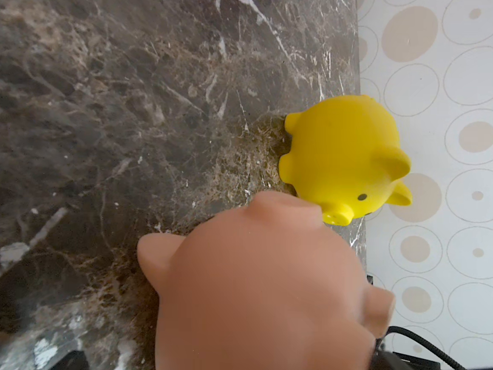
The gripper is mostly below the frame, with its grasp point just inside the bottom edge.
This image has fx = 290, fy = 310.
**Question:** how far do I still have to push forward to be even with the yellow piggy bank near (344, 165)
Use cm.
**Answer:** 17.0

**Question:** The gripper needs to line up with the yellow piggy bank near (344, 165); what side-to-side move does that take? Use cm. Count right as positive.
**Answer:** 9.9

